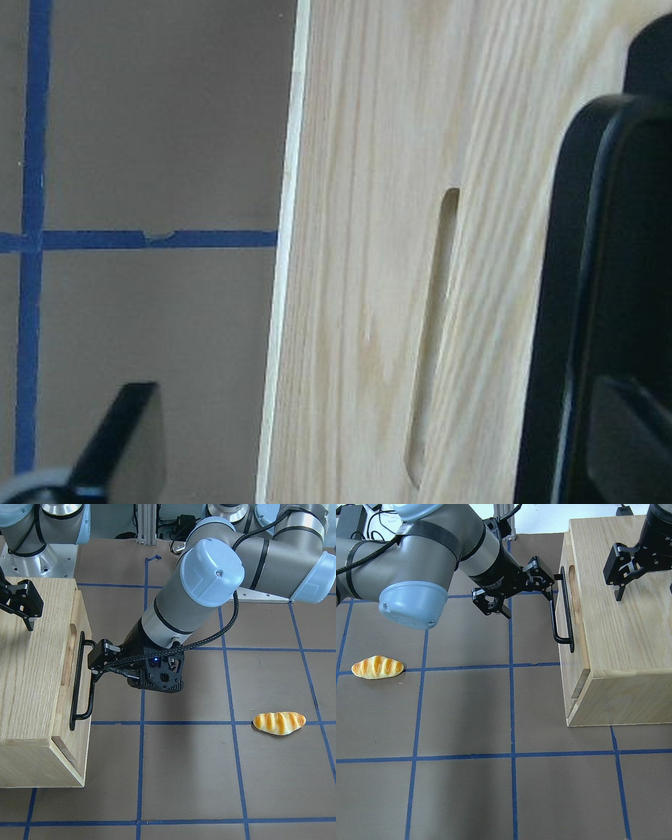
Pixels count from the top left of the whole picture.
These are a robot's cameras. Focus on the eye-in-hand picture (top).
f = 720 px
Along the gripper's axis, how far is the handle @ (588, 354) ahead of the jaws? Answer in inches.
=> approx. 0.6 inches
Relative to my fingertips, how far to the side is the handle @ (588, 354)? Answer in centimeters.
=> right: 5.2 centimeters
